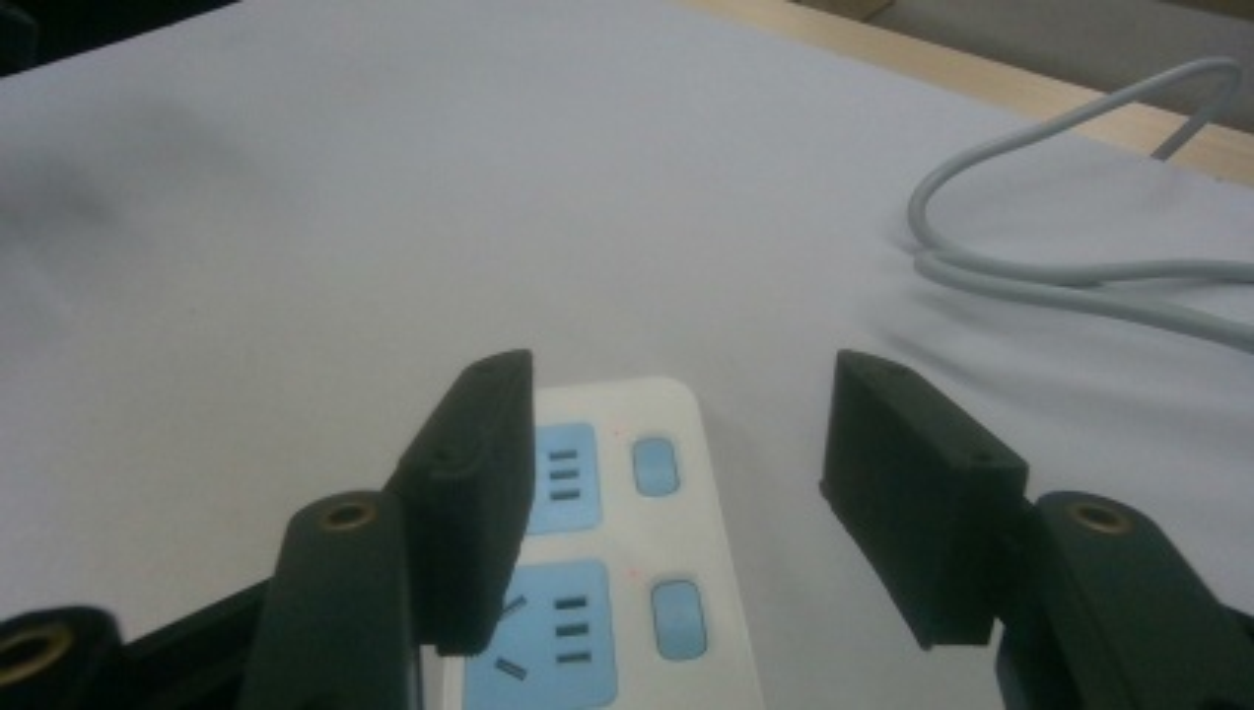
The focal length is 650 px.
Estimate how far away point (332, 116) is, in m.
0.365
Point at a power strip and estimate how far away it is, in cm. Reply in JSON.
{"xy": [619, 631], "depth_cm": 14.8}
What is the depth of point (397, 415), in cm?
22.7
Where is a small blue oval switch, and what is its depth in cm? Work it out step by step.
Location: (675, 596)
Endpoints: (675, 581), (683, 657)
Apparent size = √((683 − 675)² + (657 − 581)²) = 76 px
Real size ≈ 1.7 cm
Distance = focal length × real size ÷ apparent size = 650 × 1.7 ÷ 76 = 14.5 cm
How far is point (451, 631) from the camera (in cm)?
7.2
